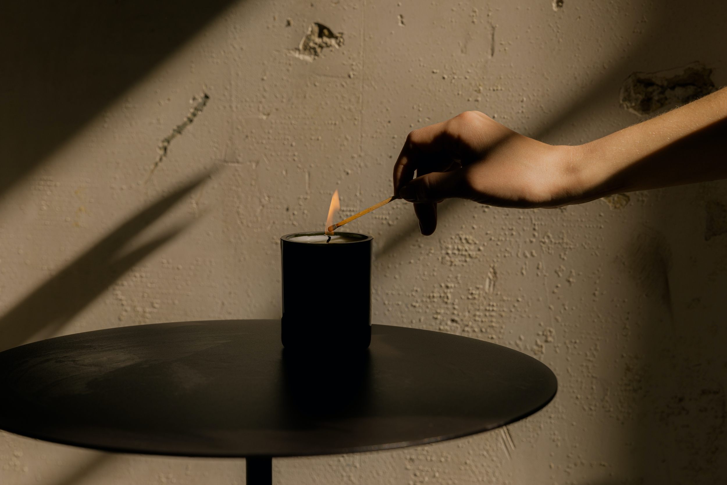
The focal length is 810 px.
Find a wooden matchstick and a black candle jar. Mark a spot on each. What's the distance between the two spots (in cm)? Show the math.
Wooden matchstick: at (361, 214), depth: about 65.7 cm
Black candle jar: at (326, 291), depth: about 61.4 cm
Offset in the image plane: about 6.6 cm
Depth offset = 65.7 - 61.4 = 4.3 cm
Straight-line distance = sqrt(offset in the image plane^2 + depth offset^2) = sqrt(6.6^2 + 4.3^2) = 7.9 cm
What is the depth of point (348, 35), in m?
0.95
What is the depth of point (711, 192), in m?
0.93
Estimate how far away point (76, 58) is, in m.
0.97
